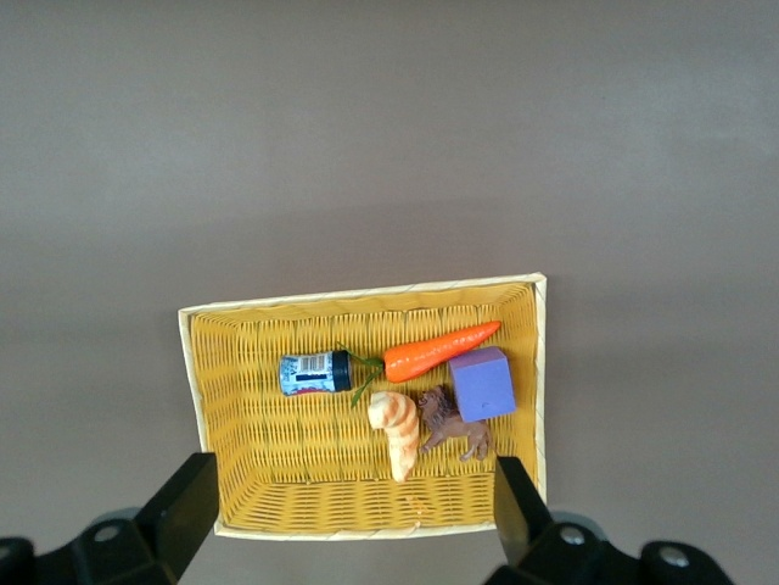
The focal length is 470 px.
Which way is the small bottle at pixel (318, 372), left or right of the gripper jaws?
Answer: Left.
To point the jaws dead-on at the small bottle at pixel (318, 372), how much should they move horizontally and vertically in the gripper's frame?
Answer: 6.8 centimeters left, then 6.8 centimeters down.
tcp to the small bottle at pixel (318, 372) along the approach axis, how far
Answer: Approximately 35.3 centimeters.
